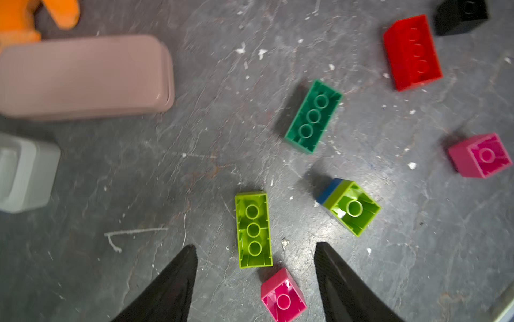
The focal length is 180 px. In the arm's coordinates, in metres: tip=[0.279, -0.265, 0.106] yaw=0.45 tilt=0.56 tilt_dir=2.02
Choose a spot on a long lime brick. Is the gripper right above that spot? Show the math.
Long lime brick: pixel (253, 228)
Going straight down, the gripper lands at: (256, 218)
Error right in the image ≈ -0.003 m
Error up in the image ≈ -0.011 m
Image right, in the arm's axes = (cos(yaw), sin(yaw)) = (cos(0.45), sin(0.45)) = (0.900, 0.435)
Image up, in the arm's axes = (-sin(yaw), cos(yaw)) = (-0.435, 0.900)
Move = error right × image right + error up × image up = -0.003 × (0.900, 0.435) + (-0.011) × (-0.435, 0.900) = (0.002, -0.011) m
Target = tip + move = (0.279, -0.265) + (0.002, -0.011) = (0.281, -0.276) m
Distance to move = √(0.002² + (-0.011)²) = 0.011 m
Lined up (within 0.02 m)? 0.011 < 0.02, so yes
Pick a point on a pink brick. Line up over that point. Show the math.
Pink brick: pixel (284, 295)
Going straight down, the gripper lands at: (256, 218)
Error right in the image ≈ 0.026 m
Error up in the image ≈ -0.067 m
Image right, in the arm's axes = (cos(yaw), sin(yaw)) = (cos(0.45), sin(0.45)) = (0.900, 0.435)
Image up, in the arm's axes = (-sin(yaw), cos(yaw)) = (-0.435, 0.900)
Move = error right × image right + error up × image up = 0.026 × (0.900, 0.435) + (-0.067) × (-0.435, 0.900) = (0.053, -0.049) m
Target = tip + move = (0.279, -0.265) + (0.053, -0.049) = (0.332, -0.314) m
Distance to move = √(0.053² + (-0.049)²) = 0.072 m
Lined up before moving (within 0.02 m)? 0.072 ≥ 0.02, so no
